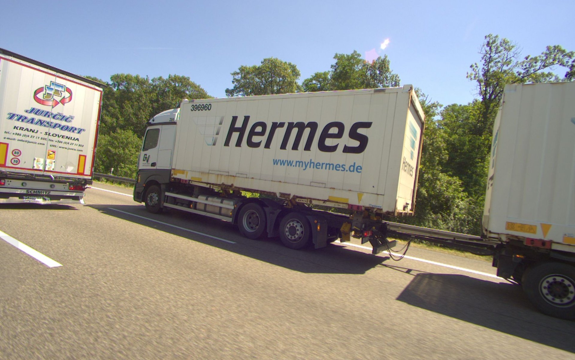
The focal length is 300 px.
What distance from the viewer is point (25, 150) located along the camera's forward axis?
7035mm

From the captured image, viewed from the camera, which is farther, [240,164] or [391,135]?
[240,164]

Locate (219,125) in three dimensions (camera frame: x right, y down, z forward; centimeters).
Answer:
(-211, -184, 907)

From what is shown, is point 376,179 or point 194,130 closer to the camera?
point 376,179

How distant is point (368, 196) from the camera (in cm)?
658

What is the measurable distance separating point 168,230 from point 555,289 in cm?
909

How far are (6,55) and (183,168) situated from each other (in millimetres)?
4813

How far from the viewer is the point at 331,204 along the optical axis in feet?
23.3

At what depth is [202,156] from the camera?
937 centimetres

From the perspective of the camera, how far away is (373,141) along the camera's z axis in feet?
21.6

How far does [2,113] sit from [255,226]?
6.16 m

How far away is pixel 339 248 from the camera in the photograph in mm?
6980

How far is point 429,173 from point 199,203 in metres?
6.64

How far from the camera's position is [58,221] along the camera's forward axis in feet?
23.8

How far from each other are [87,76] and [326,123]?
6552 mm

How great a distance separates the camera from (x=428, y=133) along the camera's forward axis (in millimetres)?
6001

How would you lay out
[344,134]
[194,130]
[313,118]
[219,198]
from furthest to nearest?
[194,130], [219,198], [313,118], [344,134]

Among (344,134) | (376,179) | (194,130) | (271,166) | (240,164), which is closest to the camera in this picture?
(376,179)

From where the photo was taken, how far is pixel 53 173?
754 cm

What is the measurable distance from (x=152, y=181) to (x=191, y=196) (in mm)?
2179

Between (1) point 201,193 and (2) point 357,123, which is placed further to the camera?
(1) point 201,193

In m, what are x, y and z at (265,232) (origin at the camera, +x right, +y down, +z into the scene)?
(-0.64, 1.15, 7.94)

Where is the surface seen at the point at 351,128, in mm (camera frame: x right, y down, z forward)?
(1444, -1319, 6857)
